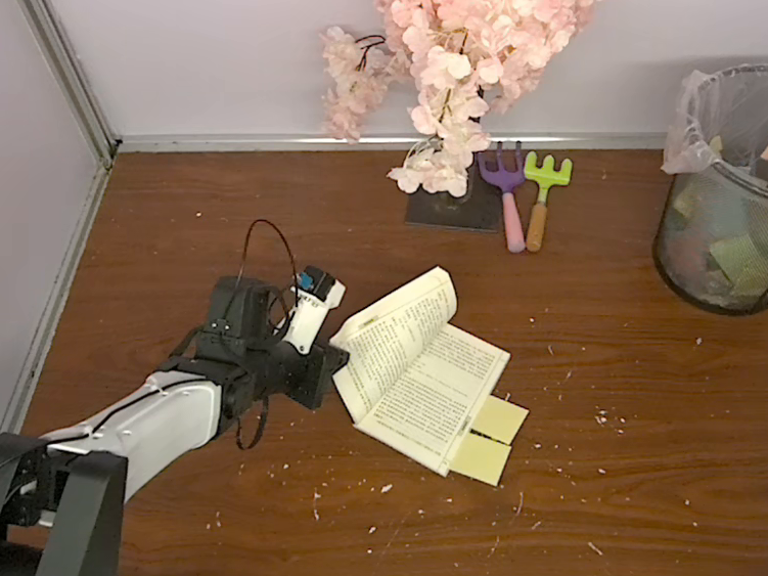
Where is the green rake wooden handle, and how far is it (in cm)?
(545, 174), 119.6 cm
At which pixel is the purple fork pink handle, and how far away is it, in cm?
(503, 177), 118.4 cm
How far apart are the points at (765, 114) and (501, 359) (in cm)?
47.5
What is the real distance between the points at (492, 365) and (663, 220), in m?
0.324
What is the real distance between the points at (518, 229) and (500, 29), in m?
0.493
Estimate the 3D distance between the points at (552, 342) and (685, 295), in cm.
19.9
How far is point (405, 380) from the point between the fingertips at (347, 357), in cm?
8.8
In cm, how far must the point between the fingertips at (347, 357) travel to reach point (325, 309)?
10.6
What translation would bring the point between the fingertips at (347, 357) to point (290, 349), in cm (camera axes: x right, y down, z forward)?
-5.3, -2.9, -9.9
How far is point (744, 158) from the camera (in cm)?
103.6
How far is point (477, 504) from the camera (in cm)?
86.2
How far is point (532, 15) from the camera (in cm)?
69.5
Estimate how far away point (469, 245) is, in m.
1.106
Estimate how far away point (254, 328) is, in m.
0.755
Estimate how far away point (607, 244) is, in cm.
110.7
